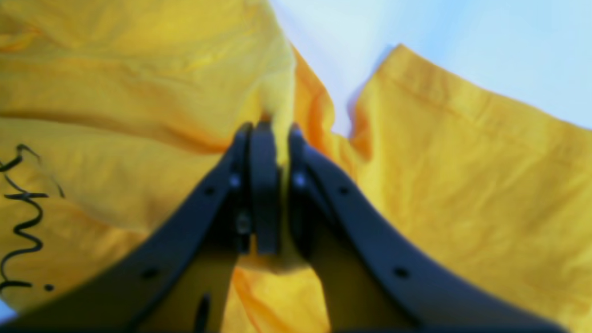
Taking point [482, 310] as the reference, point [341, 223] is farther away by 2 cm.
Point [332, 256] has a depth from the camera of 8 cm.
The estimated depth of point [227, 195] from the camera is 8 cm.
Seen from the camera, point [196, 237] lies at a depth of 7 cm.
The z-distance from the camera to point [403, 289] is 5 cm.
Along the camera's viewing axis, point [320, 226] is 8 cm out.
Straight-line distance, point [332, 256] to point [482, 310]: 3 cm.
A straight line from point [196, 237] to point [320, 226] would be 3 cm long.
